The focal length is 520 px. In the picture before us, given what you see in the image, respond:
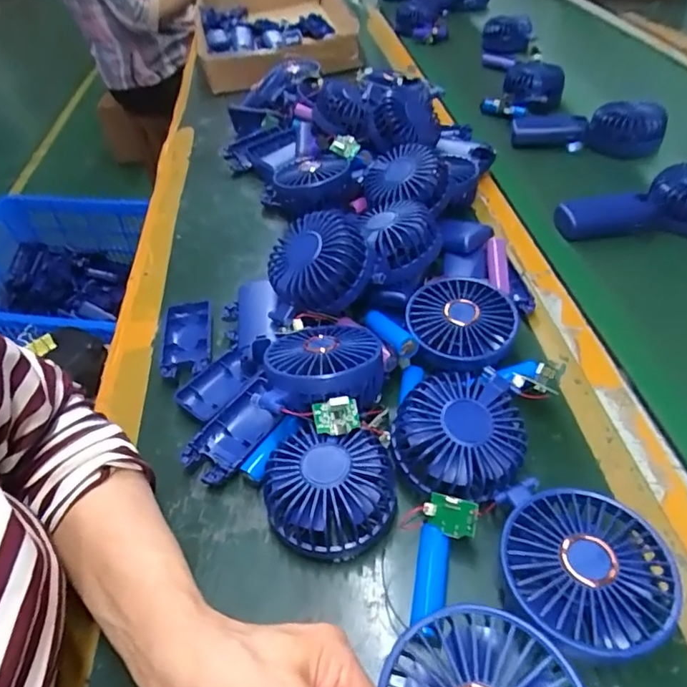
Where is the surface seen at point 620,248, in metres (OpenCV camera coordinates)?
(0.300, -0.103, 0.577)

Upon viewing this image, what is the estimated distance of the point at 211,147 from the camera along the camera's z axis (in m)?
0.793

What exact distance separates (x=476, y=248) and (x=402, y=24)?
0.966 metres

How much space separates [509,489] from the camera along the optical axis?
1.102 feet

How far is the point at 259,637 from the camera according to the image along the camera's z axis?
24.1cm

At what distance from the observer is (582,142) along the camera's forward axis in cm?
70.8

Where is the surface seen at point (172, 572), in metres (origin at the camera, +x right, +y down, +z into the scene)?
(-0.088, 0.118, 0.266)

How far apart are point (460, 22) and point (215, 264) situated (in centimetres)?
99.4

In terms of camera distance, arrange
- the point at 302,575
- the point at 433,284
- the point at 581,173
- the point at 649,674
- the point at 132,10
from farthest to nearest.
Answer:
the point at 132,10 > the point at 581,173 > the point at 433,284 > the point at 302,575 > the point at 649,674

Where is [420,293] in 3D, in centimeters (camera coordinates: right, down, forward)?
(6.6, -4.3, 45.2)

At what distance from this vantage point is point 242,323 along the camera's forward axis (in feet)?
1.558

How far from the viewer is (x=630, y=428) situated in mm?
387

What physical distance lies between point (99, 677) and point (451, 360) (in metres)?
0.306

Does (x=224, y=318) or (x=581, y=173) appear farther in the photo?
(x=581, y=173)

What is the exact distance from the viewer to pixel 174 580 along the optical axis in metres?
0.262

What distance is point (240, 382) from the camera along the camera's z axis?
44.8cm

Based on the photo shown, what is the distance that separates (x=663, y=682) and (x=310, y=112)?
2.370 ft

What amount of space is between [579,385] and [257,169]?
0.510m

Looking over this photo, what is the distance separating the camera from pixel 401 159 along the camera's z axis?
554 millimetres

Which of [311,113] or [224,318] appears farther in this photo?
[311,113]

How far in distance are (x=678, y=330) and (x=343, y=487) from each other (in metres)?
0.430

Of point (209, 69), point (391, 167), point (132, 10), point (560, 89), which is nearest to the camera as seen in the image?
point (391, 167)

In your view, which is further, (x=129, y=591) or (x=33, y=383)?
(x=33, y=383)
